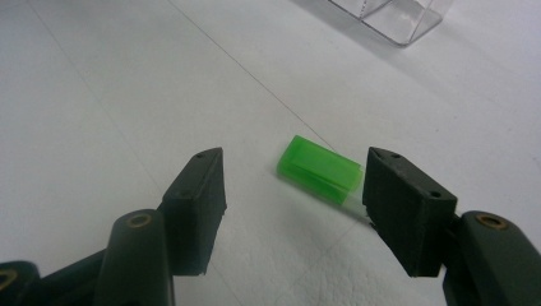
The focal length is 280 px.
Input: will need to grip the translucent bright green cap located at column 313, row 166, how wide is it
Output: 2.4 centimeters
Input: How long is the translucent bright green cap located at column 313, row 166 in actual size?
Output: 4.1 centimeters
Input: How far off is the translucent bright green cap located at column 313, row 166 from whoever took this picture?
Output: 14.5 centimeters
